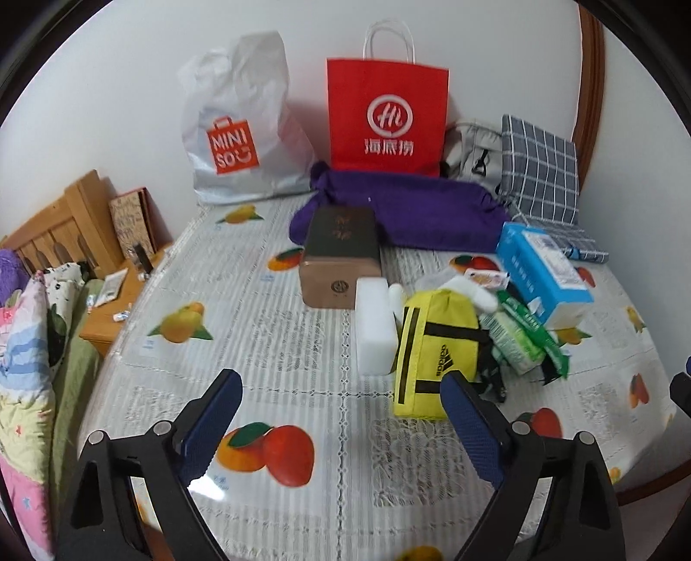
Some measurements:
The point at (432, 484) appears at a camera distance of 16.3 cm.
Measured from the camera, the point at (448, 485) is 16.1 cm away.
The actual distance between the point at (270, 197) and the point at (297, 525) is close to 50.5 cm.
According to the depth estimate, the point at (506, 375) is 22.5 cm from the camera.
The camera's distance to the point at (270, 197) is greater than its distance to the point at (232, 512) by 33.0 cm.
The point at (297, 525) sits 14.3 cm from the camera.
